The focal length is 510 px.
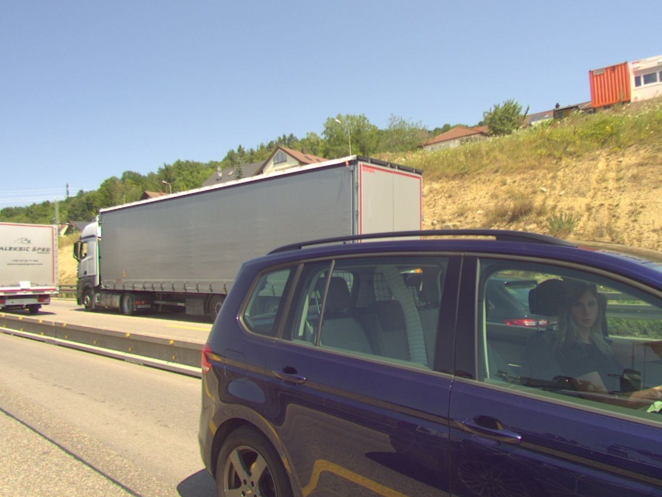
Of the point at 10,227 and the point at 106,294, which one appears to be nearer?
the point at 10,227

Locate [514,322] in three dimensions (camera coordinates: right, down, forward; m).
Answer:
(1.08, 0.42, 2.90)

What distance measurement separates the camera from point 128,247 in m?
18.8

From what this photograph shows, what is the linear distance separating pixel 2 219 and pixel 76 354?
36.7 feet

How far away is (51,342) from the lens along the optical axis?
1136 centimetres

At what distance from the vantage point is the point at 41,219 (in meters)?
19.5

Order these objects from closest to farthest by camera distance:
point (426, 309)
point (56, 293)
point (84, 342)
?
1. point (426, 309)
2. point (84, 342)
3. point (56, 293)

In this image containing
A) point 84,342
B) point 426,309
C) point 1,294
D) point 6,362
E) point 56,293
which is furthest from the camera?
point 56,293

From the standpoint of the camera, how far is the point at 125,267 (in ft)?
62.0

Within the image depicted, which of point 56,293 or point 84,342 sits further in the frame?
point 56,293

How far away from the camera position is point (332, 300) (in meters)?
4.25

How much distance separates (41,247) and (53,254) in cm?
46

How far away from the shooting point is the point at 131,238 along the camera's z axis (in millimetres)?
18628

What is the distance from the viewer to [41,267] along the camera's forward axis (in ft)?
63.5

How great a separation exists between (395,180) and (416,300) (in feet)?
26.8

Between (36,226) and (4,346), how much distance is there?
29.6 ft

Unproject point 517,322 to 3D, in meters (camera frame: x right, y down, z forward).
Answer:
(1.09, 0.42, 2.89)

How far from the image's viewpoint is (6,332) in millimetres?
13599

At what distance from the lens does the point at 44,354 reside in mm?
10267

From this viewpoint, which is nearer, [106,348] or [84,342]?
[106,348]

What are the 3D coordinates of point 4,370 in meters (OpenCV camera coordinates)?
(-5.23, 1.91, 8.49)

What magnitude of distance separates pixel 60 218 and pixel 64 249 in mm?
1144

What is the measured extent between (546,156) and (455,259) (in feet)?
80.3
